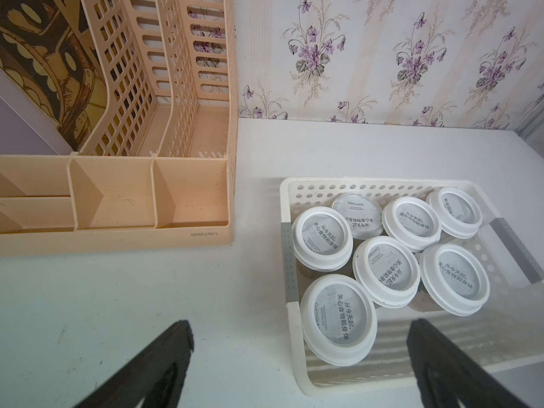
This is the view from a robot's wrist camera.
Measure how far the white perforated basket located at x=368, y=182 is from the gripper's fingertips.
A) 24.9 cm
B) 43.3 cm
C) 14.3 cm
A
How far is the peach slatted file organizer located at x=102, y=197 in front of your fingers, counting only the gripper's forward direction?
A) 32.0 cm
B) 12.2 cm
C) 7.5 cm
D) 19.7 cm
D
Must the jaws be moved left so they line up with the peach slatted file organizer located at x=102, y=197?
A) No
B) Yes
B
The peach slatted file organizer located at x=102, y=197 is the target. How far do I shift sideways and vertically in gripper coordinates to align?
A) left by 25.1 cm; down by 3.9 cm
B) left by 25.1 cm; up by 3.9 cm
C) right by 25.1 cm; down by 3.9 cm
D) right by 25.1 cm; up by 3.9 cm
A
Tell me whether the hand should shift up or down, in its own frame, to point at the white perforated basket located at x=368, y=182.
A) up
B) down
B
